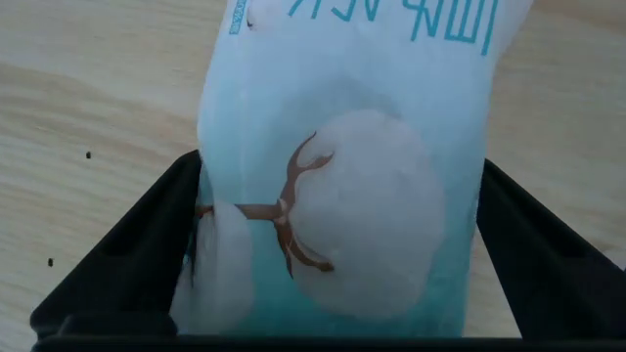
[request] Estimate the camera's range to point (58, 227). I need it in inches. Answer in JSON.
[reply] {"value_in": 7.0}
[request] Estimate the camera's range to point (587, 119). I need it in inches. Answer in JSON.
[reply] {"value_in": 6.5}
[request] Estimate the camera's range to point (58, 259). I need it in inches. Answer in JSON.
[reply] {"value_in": 6.9}
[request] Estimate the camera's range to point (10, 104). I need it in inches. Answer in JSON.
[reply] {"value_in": 7.5}
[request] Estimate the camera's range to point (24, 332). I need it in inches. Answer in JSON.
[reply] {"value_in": 6.7}
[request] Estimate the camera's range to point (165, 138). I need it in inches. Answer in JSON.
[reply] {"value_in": 7.1}
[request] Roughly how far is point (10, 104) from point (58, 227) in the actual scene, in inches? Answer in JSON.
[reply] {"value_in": 3.3}
